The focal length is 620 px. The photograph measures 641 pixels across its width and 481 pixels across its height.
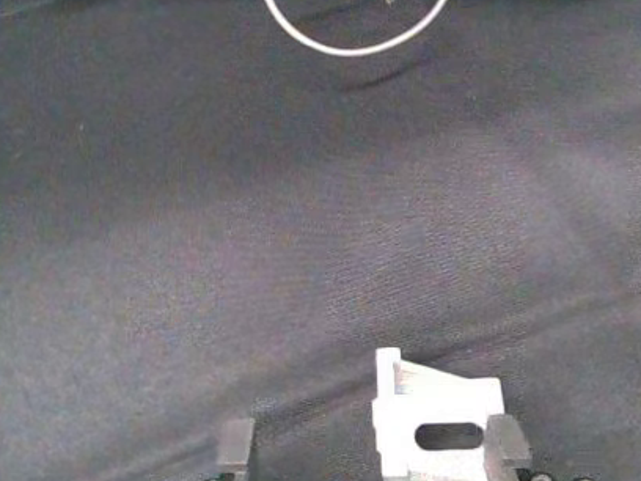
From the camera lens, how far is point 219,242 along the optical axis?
0.251 meters

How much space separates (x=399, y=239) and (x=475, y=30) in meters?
0.122

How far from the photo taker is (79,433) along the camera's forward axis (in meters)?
0.218

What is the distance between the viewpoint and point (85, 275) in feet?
0.820

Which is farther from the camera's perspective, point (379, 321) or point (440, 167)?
point (440, 167)

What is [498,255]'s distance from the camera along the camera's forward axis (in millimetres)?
235

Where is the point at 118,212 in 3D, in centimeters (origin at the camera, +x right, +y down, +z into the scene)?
(-8.6, -1.2, 26.4)

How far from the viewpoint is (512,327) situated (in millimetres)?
220

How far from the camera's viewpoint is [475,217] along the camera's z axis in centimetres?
24.4

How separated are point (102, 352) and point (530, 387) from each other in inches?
6.06

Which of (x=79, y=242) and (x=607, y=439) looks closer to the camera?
(x=607, y=439)

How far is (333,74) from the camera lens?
0.952 feet

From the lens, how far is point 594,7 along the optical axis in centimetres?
29.6

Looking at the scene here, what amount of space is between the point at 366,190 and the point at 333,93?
0.057m

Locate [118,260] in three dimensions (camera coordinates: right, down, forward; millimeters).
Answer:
(-82, 8, 252)

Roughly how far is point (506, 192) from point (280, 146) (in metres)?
0.098

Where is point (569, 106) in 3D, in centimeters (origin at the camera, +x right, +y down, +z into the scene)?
(10.9, -5.9, 26.7)

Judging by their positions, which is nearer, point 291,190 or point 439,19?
point 291,190

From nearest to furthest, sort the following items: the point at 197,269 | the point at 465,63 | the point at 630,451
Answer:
1. the point at 630,451
2. the point at 197,269
3. the point at 465,63

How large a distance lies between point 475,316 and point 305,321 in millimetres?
62

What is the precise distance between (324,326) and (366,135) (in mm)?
90

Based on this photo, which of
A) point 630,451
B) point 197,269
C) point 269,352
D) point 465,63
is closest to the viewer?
point 630,451

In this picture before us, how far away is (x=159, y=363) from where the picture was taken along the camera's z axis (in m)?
0.228
